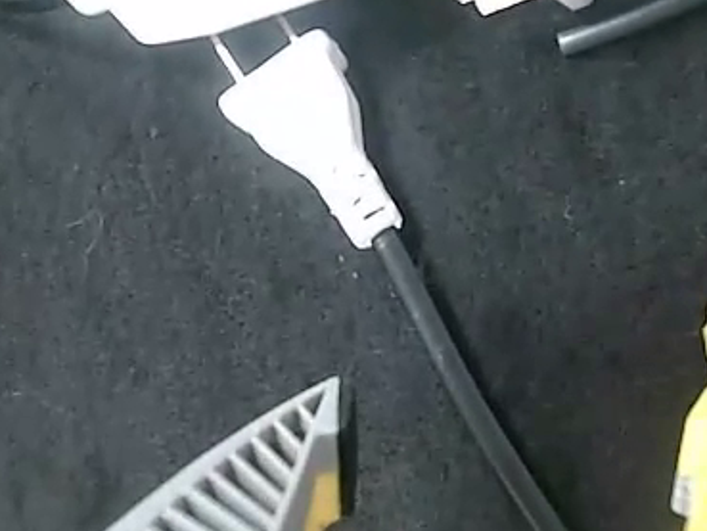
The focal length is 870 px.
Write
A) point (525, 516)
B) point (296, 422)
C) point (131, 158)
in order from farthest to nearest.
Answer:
point (131, 158) > point (525, 516) > point (296, 422)

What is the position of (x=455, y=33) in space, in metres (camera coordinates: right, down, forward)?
(0.019, -0.043, 0.163)

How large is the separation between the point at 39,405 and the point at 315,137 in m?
0.08

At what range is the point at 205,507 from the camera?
10.0cm

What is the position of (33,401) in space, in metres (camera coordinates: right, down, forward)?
(-0.066, 0.028, 0.183)

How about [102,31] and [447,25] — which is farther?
[102,31]

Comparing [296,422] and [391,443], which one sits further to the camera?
[391,443]

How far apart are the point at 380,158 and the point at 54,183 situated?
0.07 m

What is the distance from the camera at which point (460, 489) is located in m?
0.15

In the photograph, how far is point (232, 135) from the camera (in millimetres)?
177

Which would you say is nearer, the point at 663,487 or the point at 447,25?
the point at 663,487

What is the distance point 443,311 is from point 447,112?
0.122 ft

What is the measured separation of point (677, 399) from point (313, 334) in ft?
0.21

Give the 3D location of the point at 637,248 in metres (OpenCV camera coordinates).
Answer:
(0.047, -0.003, 0.143)

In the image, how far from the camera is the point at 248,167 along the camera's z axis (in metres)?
0.17

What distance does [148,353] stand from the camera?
0.17 meters

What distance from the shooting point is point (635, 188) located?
14.5 cm

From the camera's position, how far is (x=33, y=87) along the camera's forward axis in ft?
0.66

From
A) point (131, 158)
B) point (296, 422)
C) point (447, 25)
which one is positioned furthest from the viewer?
point (131, 158)

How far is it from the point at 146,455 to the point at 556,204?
0.09 meters

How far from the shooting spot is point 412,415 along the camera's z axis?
0.499 feet

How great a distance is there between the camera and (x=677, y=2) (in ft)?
0.48

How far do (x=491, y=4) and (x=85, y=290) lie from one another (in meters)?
0.10
